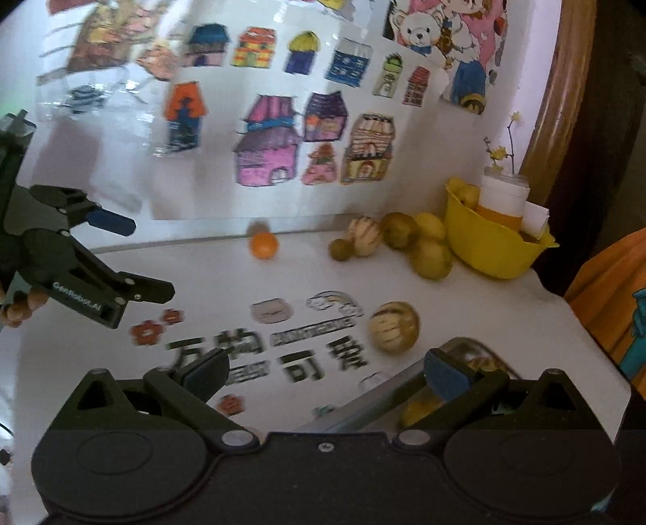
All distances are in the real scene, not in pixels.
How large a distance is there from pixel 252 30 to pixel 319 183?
211mm

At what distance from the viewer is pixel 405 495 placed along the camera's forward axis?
3.9 cm

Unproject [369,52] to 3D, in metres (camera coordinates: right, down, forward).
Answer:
(0.053, -0.273, 0.290)

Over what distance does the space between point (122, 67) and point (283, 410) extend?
0.355 meters

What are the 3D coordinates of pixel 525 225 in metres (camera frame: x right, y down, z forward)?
(0.322, -0.083, 0.406)

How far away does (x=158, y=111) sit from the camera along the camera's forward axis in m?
0.243

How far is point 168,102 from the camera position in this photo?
24.1cm

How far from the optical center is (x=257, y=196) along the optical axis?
0.352 m

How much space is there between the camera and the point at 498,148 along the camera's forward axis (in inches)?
17.24

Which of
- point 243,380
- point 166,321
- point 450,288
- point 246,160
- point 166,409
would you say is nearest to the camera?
point 166,409

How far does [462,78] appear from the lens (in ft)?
1.196

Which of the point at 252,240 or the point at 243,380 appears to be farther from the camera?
the point at 252,240

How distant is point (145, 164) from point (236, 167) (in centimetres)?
10.7

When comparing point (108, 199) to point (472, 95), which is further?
point (472, 95)

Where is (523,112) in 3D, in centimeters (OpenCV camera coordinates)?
(37.8, -31.7, 42.2)

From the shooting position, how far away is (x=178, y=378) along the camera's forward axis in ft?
0.280

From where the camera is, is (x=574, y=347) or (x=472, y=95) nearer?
(x=574, y=347)

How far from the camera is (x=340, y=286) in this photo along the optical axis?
1.149ft

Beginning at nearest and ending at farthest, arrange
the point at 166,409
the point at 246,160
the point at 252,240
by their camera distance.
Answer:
the point at 166,409
the point at 246,160
the point at 252,240

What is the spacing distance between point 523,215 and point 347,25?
369mm

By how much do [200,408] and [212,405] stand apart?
0.531 feet

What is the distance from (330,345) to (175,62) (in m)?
0.325

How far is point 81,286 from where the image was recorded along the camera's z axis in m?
0.130
